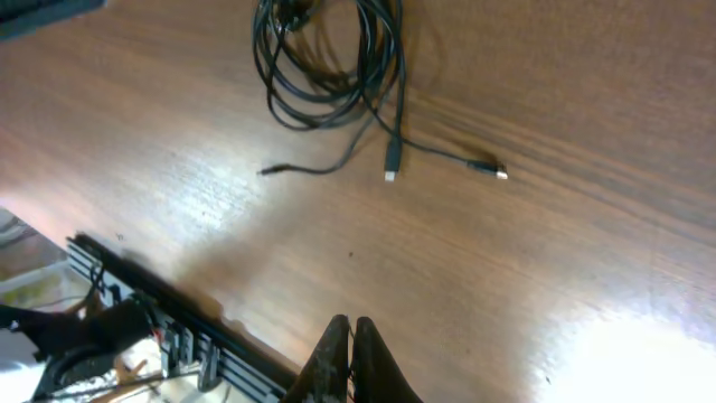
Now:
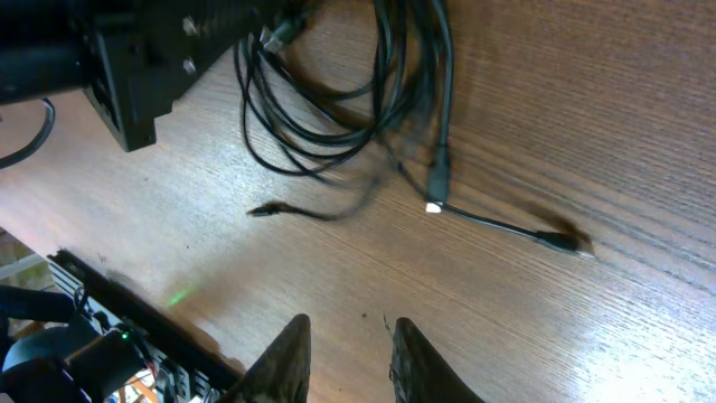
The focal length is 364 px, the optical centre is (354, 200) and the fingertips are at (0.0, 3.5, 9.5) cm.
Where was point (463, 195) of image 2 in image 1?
[420, 139]
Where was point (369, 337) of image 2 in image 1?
[354, 275]
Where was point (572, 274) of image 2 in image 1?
[498, 193]
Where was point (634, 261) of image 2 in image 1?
[536, 176]
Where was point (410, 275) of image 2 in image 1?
[386, 212]
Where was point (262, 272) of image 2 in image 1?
[267, 229]
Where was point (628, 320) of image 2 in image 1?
[540, 225]
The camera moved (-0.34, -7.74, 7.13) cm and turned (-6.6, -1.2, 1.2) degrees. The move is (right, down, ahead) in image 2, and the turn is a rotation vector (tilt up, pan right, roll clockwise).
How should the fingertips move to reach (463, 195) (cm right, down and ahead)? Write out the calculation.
In image 1: (420, 139)
Lens distortion: small
Corrected for the turn = (420, 139) rotated by (6.6, 1.2, -1.2) degrees = (428, 93)
Disparity in y = 93 − 195 = -102 px
Pixels from centre = 93 − 200 = -107 px
Depth = (focal length × move down − pixels from centre × move ahead) ÷ disparity = (364 × (-7.74) − (-107) × 7.13) ÷ (-102) = (-2817.36 − (-762.91)) ÷ (-102) = -2054.45 ÷ (-102) = 20.1 cm
Right of the camera = (x − centre x) × depth ÷ focal length = (463 − 354) × 20.1 ÷ 364 = 6.0 cm
Down from the camera = (y − centre y) × depth ÷ focal length = (195 − 200) × 20.1 ÷ 364 = -0.3 cm
From the fingertips = (right, down, depth) − fingertips = (6.0, -0.3, 20.1) − (0.0, 3.5, 9.5) = (6.0, -3.8, 10.6) cm
Between the fingers? no
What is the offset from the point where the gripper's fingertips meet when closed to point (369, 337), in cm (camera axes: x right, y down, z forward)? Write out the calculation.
In image 1: (354, 275)
Lens distortion: small
Corrected for the turn = (354, 275) rotated by (6.6, 1.2, -1.2) degrees = (363, 232)
Disparity in y = 232 − 337 = -105 px
Pixels from centre = 232 − 200 = 32 px
Depth = (focal length × move down − pixels from centre × move ahead) ÷ disparity = (364 × (-7.74) − 32 × 7.13) ÷ (-105) = (-2817.36 − 228.16) ÷ (-105) = -3045.52 ÷ (-105) = 29.0 cm
Right of the camera = (x − centre x) × depth ÷ focal length = (369 − 354) × 29.0 ÷ 364 = 1.2 cm
Down from the camera = (y − centre y) × depth ÷ focal length = (337 − 200) × 29.0 ÷ 364 = 10.9 cm
From the fingertips = (right, down, depth) − fingertips = (1.2, 10.9, 29.0) − (0.0, 3.5, 9.5) = (1.2, 7.4, 19.5) cm
Between the fingers? no
